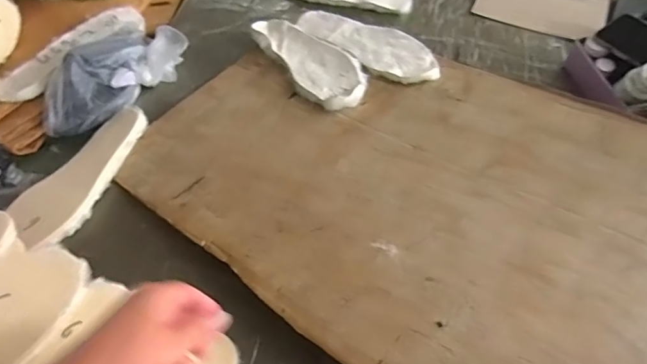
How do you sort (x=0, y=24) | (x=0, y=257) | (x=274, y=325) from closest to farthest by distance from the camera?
(x=0, y=257), (x=274, y=325), (x=0, y=24)

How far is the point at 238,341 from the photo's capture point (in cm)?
56.5

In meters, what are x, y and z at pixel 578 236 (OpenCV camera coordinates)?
(0.284, 0.061, 0.533)

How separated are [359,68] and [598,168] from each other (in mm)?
363

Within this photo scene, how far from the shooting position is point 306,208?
0.600m

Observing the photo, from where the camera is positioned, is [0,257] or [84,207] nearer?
[0,257]

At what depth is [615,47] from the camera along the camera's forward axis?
0.743 meters

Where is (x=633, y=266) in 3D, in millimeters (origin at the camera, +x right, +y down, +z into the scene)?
(328, 89, 508)

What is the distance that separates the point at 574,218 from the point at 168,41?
2.151 feet

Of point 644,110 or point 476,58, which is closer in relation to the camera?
point 644,110

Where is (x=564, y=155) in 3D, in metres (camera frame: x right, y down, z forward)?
(0.307, -0.034, 0.602)

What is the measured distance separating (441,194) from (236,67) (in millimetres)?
428

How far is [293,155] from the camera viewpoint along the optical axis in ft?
2.183

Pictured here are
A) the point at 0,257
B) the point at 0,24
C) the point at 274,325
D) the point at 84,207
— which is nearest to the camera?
the point at 0,257

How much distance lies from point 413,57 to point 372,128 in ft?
0.482

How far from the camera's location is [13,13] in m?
0.854

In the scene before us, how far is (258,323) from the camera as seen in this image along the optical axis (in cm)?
58.1

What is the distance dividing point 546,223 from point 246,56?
0.545 meters

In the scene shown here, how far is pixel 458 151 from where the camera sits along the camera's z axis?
63.5 cm

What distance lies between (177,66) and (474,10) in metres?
0.571

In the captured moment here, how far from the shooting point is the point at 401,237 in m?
0.564

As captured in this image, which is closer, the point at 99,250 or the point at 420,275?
the point at 420,275

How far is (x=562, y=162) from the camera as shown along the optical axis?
0.597 meters
